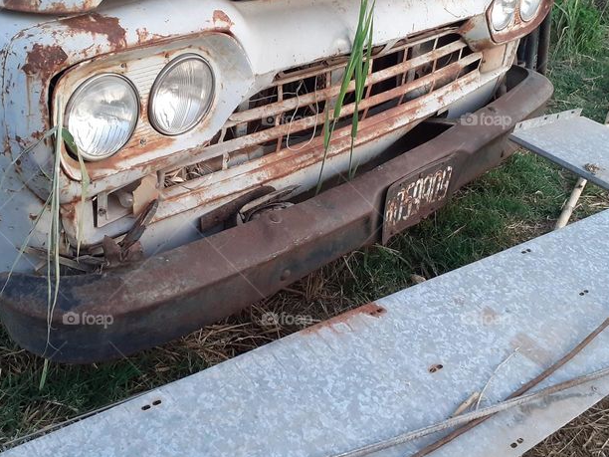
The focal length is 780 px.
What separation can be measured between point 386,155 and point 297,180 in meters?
0.46

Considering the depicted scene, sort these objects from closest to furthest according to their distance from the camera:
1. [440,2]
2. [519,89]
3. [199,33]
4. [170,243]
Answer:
[199,33] < [170,243] < [440,2] < [519,89]

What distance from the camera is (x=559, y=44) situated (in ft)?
16.9

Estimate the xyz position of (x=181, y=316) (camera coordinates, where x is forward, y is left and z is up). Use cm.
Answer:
(183, 29, -21)

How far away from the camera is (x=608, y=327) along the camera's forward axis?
2.17m

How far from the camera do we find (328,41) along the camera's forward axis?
2.00 metres

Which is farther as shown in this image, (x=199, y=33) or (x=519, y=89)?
(x=519, y=89)

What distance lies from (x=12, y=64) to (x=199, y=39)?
42cm

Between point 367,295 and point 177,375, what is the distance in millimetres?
763

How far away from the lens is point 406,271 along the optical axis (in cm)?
293

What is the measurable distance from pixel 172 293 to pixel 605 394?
3.57ft

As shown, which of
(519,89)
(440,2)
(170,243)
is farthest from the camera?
(519,89)

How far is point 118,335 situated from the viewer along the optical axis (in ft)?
5.77

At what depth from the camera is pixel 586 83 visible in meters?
4.81

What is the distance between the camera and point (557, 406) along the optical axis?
194 centimetres

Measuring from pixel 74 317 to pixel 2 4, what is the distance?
0.68 meters

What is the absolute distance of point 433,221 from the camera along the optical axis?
320 centimetres

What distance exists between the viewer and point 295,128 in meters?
2.06

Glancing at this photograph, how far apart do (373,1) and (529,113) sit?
924mm

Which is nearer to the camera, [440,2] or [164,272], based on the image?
[164,272]

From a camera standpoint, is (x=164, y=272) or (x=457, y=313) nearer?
(x=164, y=272)

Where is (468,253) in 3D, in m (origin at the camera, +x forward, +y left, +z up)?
(3.05, -0.63, -0.09)

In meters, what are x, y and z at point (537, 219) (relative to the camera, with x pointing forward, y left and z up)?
(3.39, -1.00, 0.04)
